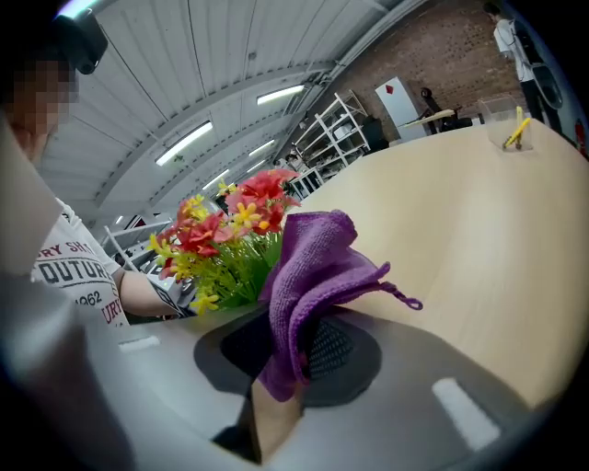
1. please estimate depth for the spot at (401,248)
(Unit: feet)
0.5 ft
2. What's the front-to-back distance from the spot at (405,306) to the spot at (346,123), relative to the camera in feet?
9.8 ft
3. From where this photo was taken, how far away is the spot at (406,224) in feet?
0.6 ft
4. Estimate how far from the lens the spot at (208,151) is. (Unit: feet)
11.2 ft
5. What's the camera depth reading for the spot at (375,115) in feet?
8.3 ft
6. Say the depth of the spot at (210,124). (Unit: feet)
6.3 ft
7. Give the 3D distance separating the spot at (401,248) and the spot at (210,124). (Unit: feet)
10.2 ft
